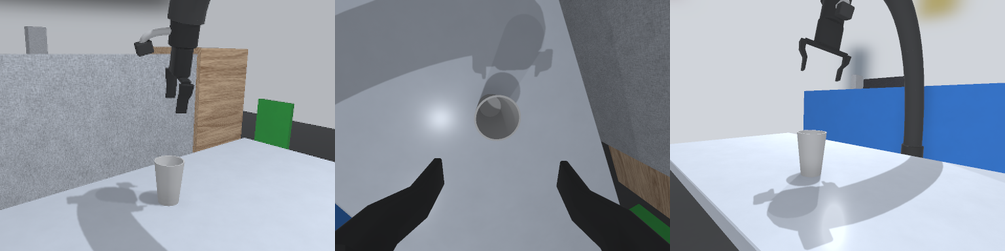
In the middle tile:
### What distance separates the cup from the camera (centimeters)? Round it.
35

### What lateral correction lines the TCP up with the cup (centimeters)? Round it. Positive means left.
1

